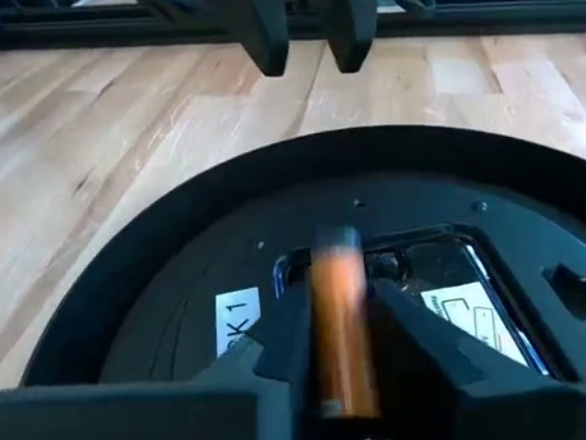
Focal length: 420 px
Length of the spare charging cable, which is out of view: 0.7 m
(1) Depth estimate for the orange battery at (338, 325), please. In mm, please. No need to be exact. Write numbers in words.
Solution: Ninety-six millimetres.
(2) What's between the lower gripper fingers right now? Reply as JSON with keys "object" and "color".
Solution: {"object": "battery-like cylinder", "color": "copper-orange with a dark end"}
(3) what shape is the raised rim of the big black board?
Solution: Round, curved like a circle
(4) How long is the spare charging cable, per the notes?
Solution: The spare charging cable is 0.7 m long.
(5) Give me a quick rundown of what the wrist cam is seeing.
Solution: A close-up of a black board with a raised rim, sitting on a light wood surface. There are white labels on the board and a dark glossy panel set into it. Dark gripper parts show along the bottom, with a blurry copper-orange object between them, and two more dark prongs hang in at the top.
